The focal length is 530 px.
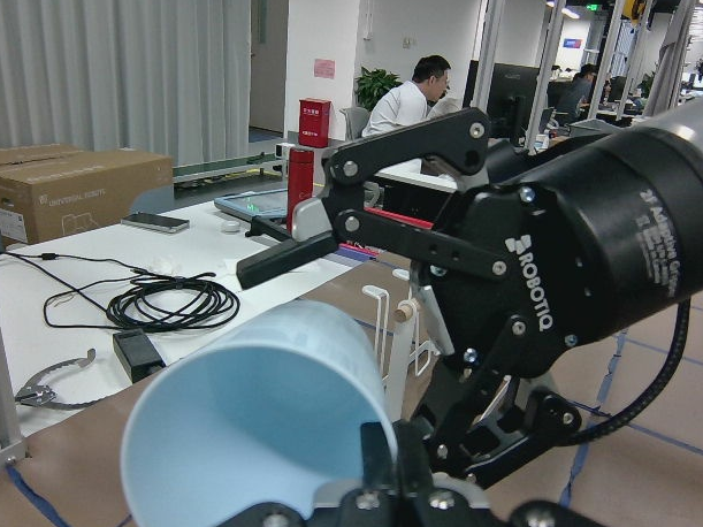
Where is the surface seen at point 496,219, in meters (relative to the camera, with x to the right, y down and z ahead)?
(0.053, -0.016, 0.195)

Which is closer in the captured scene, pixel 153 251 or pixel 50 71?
pixel 153 251

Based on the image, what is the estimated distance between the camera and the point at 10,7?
3.061 m

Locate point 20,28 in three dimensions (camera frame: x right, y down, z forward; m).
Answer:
(-1.940, -1.379, 3.131)

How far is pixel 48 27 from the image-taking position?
3.267 metres

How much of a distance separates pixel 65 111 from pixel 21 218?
1180 millimetres

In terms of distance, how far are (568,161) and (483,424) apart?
113 millimetres

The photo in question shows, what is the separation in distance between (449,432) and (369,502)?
10.3cm

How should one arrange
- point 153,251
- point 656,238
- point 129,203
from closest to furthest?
point 656,238 < point 153,251 < point 129,203

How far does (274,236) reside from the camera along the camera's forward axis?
133.6 centimetres

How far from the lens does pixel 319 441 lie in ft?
0.690

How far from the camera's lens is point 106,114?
373.5 centimetres

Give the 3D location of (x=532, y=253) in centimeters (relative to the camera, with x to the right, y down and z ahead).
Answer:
(6.8, -0.4, 19.9)

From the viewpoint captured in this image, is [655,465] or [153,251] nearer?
[655,465]

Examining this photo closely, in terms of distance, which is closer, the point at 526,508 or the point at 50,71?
the point at 526,508

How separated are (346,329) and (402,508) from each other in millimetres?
77

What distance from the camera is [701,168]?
0.191 metres

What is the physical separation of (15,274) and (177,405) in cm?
106.5

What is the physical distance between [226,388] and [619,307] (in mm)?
147

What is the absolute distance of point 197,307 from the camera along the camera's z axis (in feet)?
3.160

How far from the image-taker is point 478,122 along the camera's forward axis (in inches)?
7.49

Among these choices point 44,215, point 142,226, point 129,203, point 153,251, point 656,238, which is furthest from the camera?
point 129,203

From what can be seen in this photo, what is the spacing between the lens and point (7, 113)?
3189 millimetres
